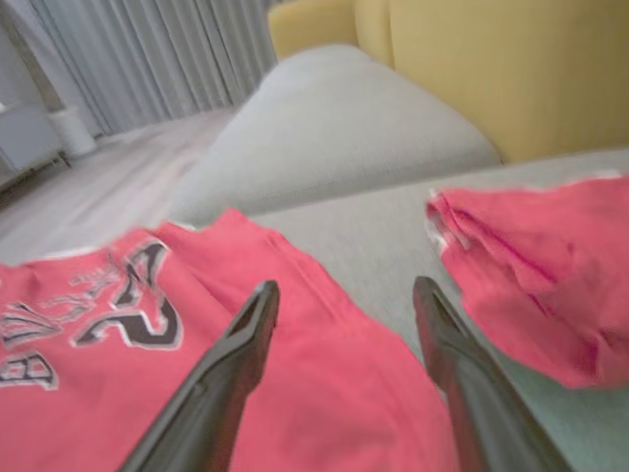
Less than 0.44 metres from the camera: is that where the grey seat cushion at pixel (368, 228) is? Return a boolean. True
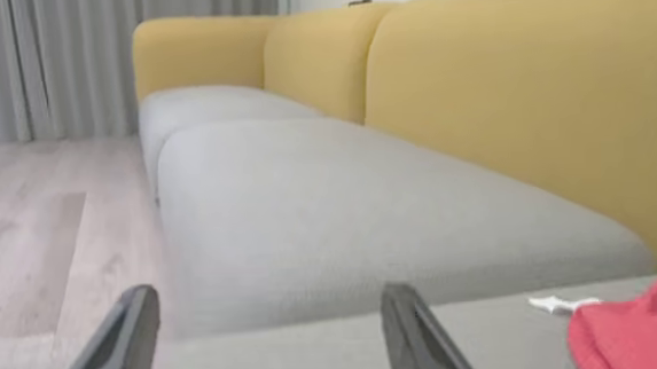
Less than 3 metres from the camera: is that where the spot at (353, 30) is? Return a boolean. True
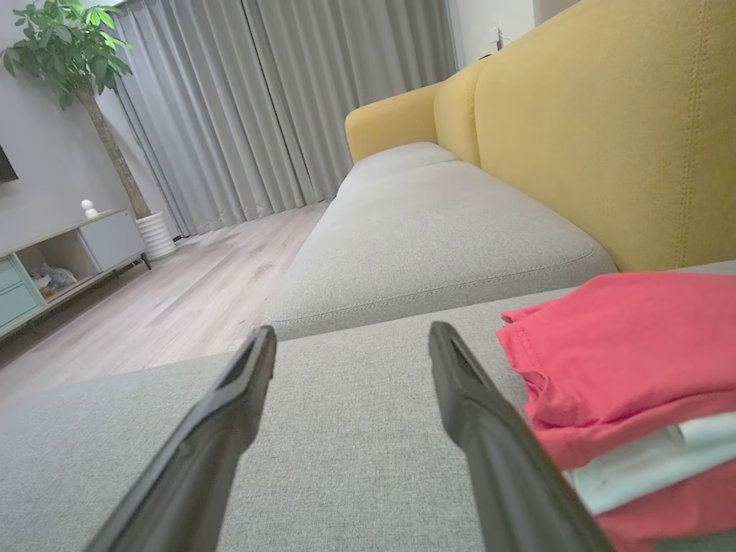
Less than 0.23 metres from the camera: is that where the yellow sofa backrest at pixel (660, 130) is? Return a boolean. False
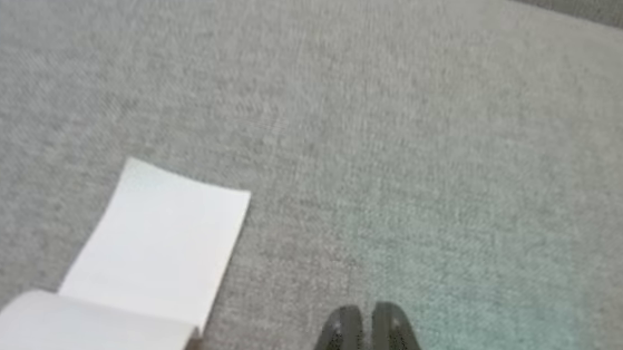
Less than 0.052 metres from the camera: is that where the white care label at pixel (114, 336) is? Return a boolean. False
